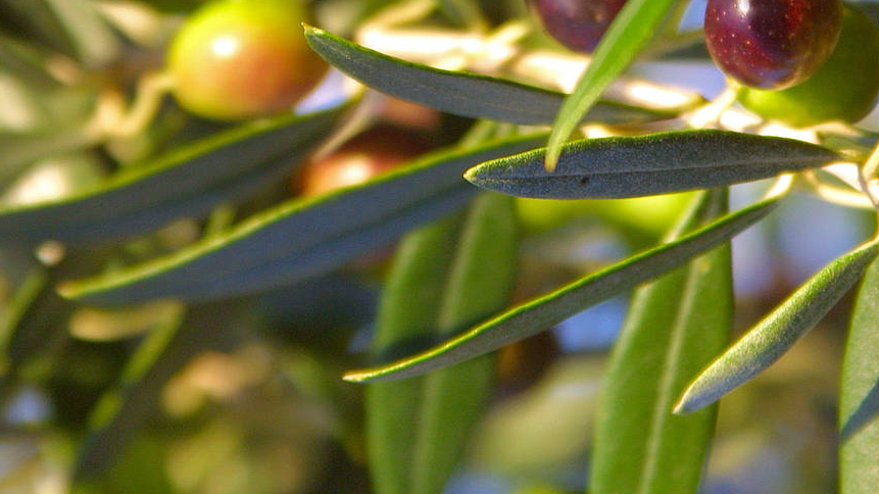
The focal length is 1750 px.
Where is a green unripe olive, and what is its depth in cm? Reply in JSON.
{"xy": [243, 57], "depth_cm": 22.7}
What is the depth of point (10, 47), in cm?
24.0
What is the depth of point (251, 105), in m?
0.230
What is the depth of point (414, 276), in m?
0.227
